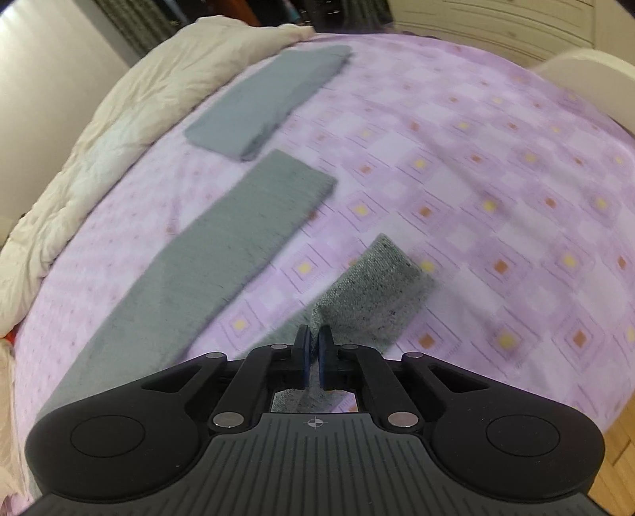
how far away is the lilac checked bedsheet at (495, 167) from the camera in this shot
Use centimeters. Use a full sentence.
Seen from the camera, the lilac checked bedsheet at (495, 167) lies at a depth of 21.3 cm.
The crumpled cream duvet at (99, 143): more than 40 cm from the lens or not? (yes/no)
yes
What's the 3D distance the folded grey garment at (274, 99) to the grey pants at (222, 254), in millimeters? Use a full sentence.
From the folded grey garment at (274, 99) to the grey pants at (222, 254) it is 272 mm.
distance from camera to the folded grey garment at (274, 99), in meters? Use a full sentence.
Measured from the camera, the folded grey garment at (274, 99) is 0.404 m away.
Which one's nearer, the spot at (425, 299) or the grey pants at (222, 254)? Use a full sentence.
In the depth comparison of the spot at (425, 299) and the grey pants at (222, 254), the closer one is the spot at (425, 299).
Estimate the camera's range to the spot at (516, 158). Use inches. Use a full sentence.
Along the camera's viewing axis, the spot at (516, 158) is 8.1 in out.
